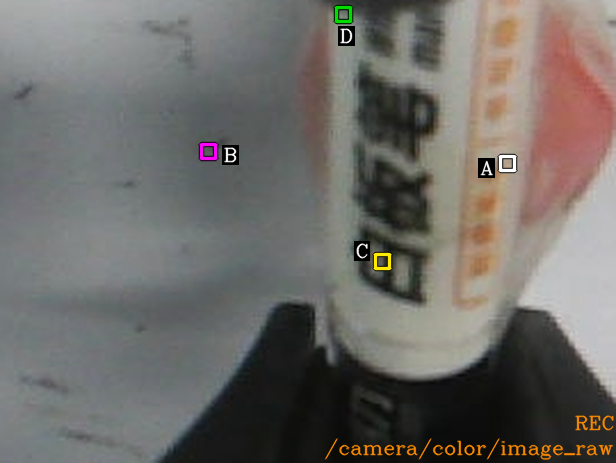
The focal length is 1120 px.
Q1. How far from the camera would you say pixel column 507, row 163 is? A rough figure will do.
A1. about 0.08 metres

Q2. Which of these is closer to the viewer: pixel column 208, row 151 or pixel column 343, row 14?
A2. pixel column 343, row 14

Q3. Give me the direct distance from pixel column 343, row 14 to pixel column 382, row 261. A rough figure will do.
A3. about 0.02 metres

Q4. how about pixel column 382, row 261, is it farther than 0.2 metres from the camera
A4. no

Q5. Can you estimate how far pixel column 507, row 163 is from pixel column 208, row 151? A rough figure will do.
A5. about 0.06 metres

